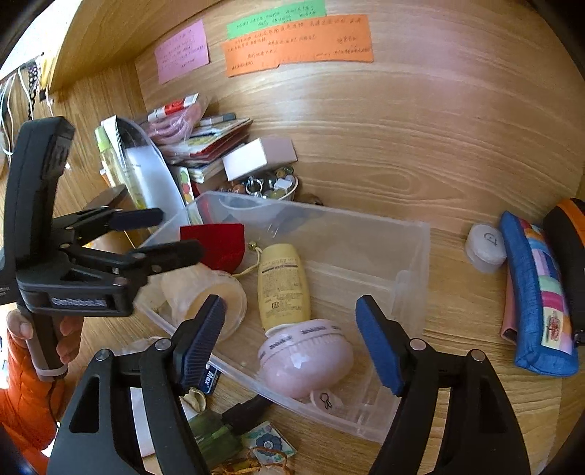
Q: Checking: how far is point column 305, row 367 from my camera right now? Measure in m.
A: approx. 0.113 meters
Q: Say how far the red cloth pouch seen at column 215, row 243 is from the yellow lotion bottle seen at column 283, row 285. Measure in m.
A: approx. 0.100 meters
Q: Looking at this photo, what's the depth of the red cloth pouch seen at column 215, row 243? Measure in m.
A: approx. 0.250 meters
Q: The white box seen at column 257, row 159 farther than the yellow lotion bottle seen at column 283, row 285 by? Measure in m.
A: approx. 0.052 meters
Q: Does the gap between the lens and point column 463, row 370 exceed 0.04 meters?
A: yes
